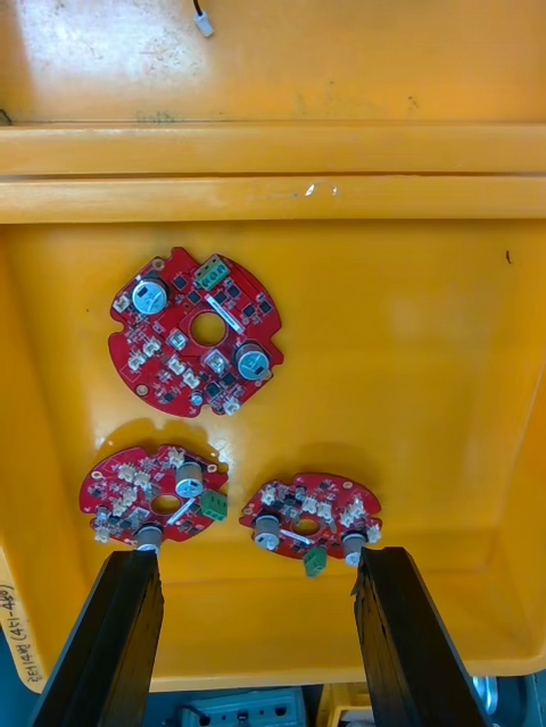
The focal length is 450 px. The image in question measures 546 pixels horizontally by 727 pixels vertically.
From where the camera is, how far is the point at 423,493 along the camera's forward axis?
0.305 metres

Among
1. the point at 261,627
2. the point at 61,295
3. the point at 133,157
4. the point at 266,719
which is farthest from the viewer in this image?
the point at 266,719

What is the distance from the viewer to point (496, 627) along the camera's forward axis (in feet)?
0.987

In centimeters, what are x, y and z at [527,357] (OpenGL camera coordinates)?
(15.8, -0.3, -26.4)

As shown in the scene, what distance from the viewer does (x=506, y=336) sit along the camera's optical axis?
0.258 m

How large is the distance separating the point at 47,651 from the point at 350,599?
206mm

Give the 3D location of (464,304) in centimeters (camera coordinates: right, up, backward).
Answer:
(11.3, 2.7, -24.9)

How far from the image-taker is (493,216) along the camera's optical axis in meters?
0.168

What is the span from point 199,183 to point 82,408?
16.7cm

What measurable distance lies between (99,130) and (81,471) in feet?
0.701

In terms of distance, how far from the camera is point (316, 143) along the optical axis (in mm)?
155

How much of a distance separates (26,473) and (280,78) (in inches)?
9.75

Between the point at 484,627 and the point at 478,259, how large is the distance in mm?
250

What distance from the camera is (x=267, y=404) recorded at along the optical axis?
0.271 m

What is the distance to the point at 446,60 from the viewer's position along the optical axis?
20.1 cm

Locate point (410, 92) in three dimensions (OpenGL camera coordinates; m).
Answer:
(0.069, 0.121, -0.206)

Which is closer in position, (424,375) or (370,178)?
(370,178)

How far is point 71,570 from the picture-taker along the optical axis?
309 mm

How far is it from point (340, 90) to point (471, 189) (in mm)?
85

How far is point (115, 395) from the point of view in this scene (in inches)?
10.42

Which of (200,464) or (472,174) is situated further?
(200,464)

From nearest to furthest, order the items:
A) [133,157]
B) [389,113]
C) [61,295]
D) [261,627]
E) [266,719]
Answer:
1. [133,157]
2. [389,113]
3. [61,295]
4. [261,627]
5. [266,719]

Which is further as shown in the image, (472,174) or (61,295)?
(61,295)
